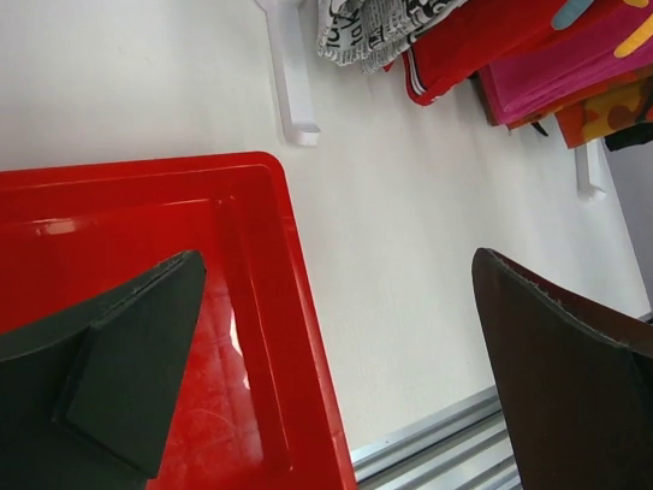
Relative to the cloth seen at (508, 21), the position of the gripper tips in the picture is lower.
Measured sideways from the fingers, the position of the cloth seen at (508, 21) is 15.1cm to the right.
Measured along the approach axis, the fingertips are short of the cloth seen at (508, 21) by 30.9cm.
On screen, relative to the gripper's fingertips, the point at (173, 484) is lower.
